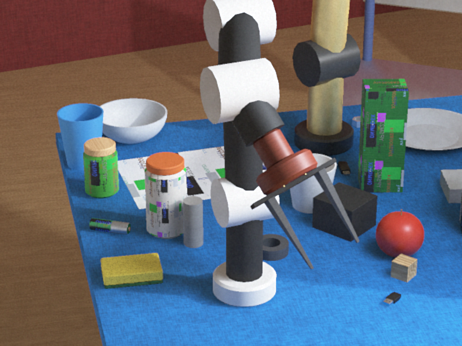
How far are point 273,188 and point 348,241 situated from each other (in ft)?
1.80

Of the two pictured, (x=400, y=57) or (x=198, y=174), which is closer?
(x=198, y=174)

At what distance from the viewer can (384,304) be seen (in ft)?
6.47

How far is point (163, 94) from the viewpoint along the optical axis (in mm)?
4608

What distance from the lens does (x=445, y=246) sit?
2138 millimetres

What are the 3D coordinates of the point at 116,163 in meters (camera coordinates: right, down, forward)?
(-0.210, -0.017, 2.289)

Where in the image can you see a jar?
(100, 168)

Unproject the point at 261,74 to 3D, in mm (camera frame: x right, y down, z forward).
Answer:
(41, -130, 1651)

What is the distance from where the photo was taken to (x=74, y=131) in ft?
7.74

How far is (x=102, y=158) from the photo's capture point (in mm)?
2262

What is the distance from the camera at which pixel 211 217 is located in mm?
2234

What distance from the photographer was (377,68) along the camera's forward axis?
358.9cm

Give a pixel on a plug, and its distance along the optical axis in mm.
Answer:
(392, 298), 1973 mm

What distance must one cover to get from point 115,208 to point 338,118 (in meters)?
0.50

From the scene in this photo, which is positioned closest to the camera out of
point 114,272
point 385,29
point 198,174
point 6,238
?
point 114,272

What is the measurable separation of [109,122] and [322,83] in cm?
46.0

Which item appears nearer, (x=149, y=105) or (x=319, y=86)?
(x=319, y=86)

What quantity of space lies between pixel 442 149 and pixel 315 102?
266 millimetres

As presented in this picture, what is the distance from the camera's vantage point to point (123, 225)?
216.8 cm
